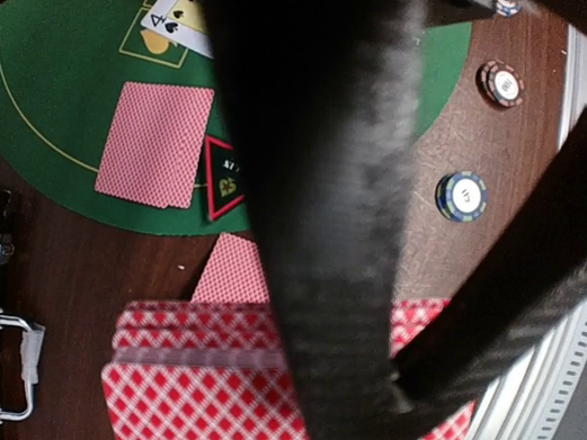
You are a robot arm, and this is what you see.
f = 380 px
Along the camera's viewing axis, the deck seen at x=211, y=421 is 53 mm out.
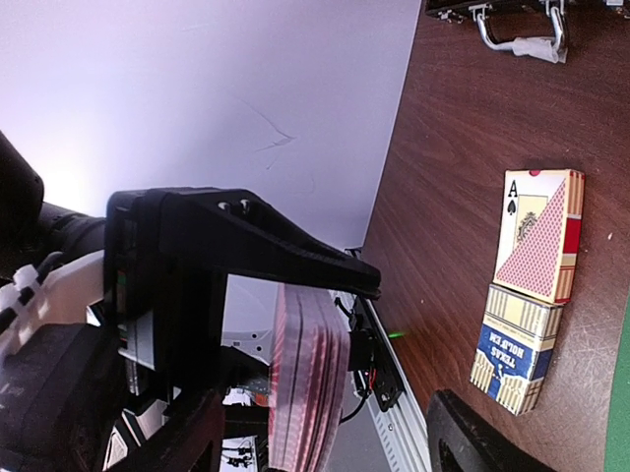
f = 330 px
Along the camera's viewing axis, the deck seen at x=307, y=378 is 85 mm out.
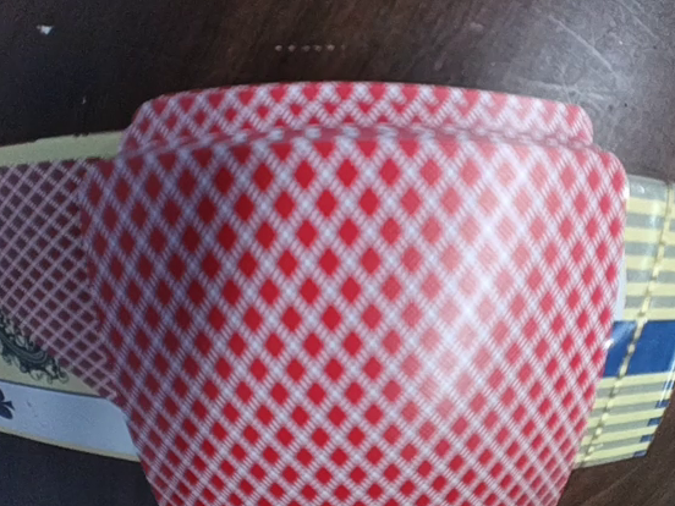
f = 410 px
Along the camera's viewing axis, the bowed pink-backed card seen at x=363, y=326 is 45 mm out.
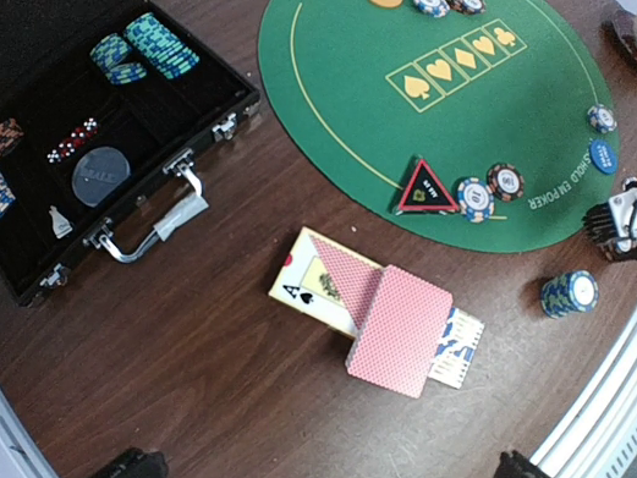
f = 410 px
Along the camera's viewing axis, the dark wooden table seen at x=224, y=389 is 325 mm out.
